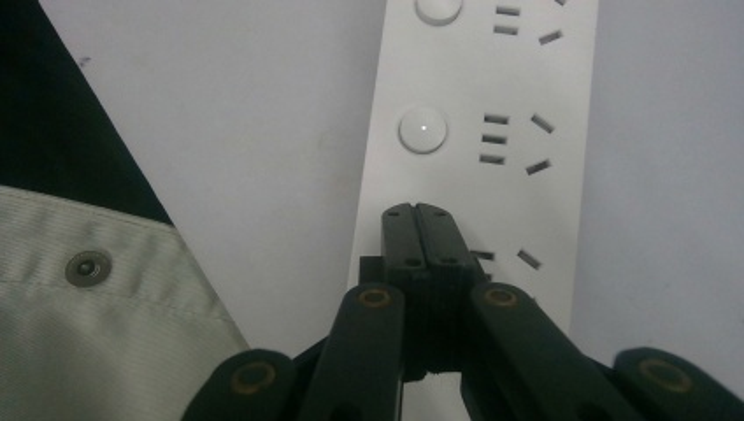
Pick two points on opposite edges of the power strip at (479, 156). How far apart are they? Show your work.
Real span ≈ 6.5 cm
Edges: (367, 146), (582, 166)
Apparent span = √((582 − 367)² + (166 − 146)²) = 216 px
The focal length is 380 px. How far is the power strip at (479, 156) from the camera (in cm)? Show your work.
Distance from the camera = focal length × real span / apparent span = 380 × 6.5 / 216 = 11.4 cm
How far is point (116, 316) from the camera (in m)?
0.169
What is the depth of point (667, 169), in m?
0.147
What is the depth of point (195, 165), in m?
0.149
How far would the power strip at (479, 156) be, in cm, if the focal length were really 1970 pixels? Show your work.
Distance from the camera = focal length × real span / apparent span = 1970 × 6.5 / 216 = 59.3 cm
